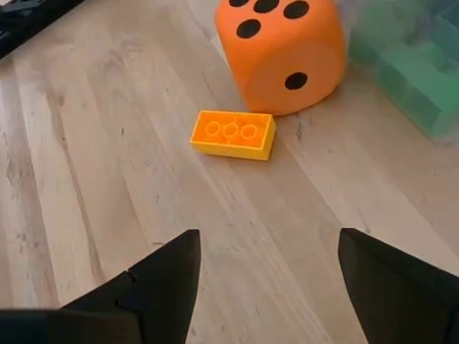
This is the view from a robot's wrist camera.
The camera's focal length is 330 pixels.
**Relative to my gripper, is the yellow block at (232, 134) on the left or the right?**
left

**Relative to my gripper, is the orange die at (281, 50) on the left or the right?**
right

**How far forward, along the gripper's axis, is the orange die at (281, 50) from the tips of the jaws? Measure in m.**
roughly 0.140 metres

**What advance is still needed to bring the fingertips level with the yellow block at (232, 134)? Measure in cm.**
roughly 16.6 centimetres

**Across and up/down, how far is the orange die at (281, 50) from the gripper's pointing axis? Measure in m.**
0.020 metres to the right; 0.063 metres up

